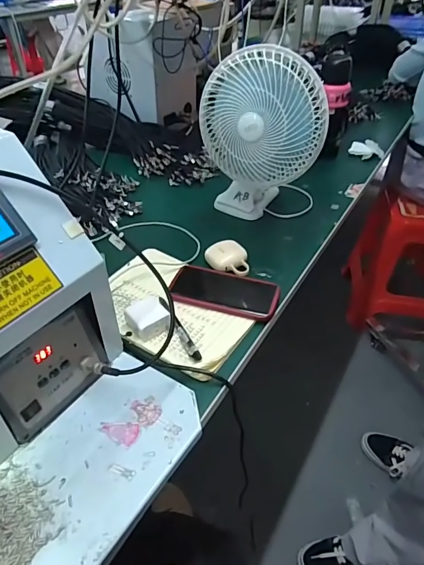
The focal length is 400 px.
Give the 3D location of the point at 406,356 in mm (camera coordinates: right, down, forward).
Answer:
(684, 261, 1416)

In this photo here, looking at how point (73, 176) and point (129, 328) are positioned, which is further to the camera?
point (73, 176)

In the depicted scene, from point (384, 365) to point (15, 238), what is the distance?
55.94 inches

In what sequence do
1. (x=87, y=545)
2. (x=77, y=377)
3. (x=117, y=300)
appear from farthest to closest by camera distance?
(x=117, y=300), (x=77, y=377), (x=87, y=545)

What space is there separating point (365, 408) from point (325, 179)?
0.822m

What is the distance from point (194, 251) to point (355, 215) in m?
1.149

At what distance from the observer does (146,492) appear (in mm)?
397

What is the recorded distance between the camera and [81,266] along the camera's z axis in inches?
16.59

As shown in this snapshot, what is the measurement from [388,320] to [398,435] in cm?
44.8

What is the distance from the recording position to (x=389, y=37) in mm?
1667

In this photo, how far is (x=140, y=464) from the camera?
0.417m

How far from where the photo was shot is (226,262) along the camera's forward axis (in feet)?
2.197

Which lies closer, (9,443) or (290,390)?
(9,443)

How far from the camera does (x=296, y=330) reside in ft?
4.847

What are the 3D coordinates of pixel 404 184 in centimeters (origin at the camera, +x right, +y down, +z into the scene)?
(66.9, -34.2, 140.1)

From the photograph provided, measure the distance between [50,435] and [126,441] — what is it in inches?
3.39

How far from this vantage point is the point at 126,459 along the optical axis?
16.62 inches

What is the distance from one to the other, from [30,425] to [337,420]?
113.6cm

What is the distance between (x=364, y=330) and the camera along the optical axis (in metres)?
1.579

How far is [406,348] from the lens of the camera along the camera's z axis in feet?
4.628

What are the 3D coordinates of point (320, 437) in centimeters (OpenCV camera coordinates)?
(35.5, 50.8, 131.9)

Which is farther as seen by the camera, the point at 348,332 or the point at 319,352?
the point at 348,332

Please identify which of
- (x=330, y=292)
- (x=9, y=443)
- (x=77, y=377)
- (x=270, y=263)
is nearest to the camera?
(x=9, y=443)
